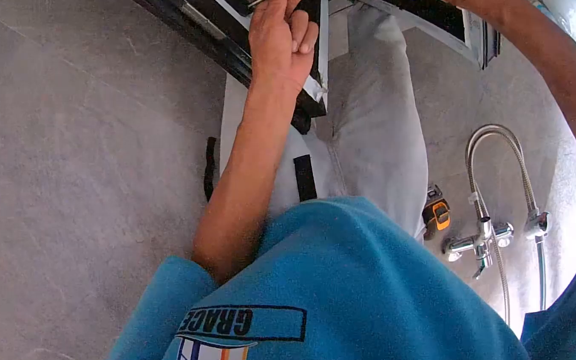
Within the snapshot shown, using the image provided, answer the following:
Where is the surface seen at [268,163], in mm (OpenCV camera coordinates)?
(-21, -18, 275)

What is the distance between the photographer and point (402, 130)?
15.34 inches

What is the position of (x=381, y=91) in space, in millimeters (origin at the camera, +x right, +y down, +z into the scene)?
(164, -149, 411)

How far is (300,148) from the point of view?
40.0 centimetres

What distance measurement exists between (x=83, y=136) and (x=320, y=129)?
391mm

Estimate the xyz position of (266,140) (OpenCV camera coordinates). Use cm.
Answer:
(-2.2, -4.1, 26.5)

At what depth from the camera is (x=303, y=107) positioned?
39.6cm

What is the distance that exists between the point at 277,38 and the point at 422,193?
309 mm

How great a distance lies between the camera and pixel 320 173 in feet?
1.271

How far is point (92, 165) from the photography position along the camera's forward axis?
0.259 meters

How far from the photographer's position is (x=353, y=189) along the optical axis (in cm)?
37.6

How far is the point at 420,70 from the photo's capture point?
71.3 centimetres

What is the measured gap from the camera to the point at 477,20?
0.247 meters

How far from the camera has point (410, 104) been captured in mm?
411
